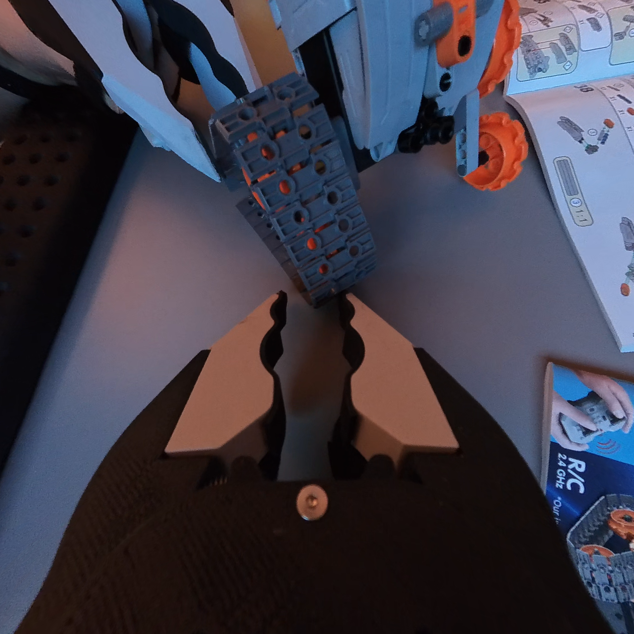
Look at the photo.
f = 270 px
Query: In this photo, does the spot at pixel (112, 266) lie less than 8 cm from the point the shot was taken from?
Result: No.
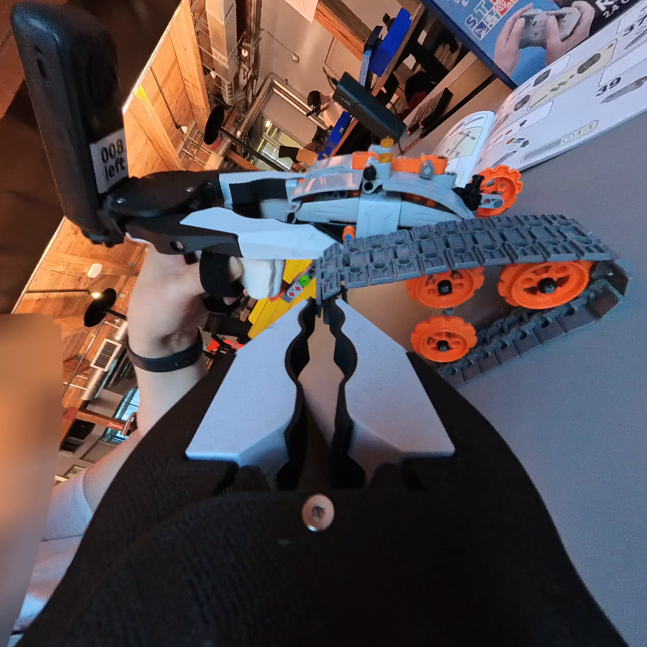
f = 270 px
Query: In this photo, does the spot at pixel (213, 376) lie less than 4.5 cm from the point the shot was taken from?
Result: No.
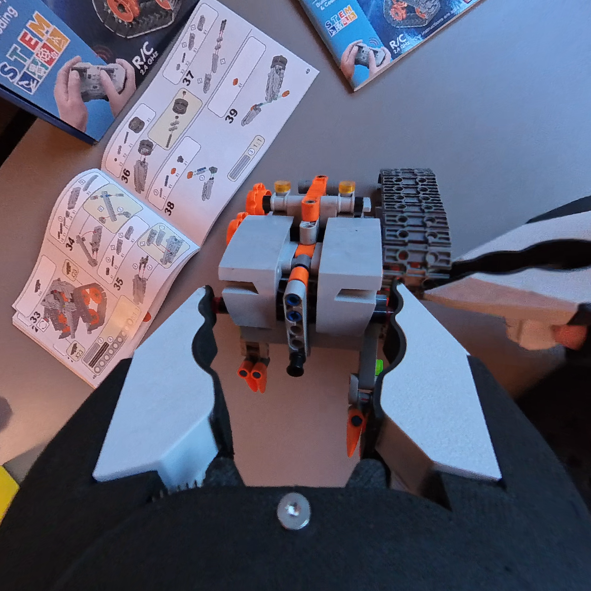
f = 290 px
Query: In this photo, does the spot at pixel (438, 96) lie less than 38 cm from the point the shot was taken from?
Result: Yes.
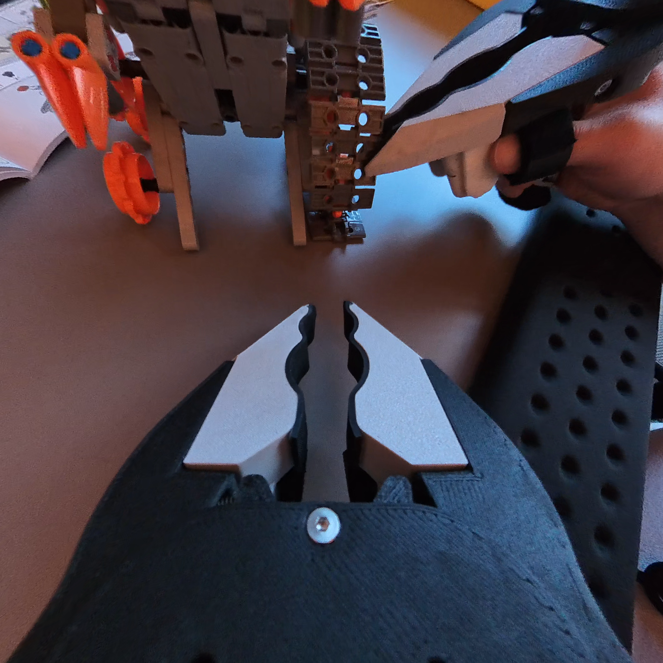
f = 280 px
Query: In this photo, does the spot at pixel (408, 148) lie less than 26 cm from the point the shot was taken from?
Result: Yes.
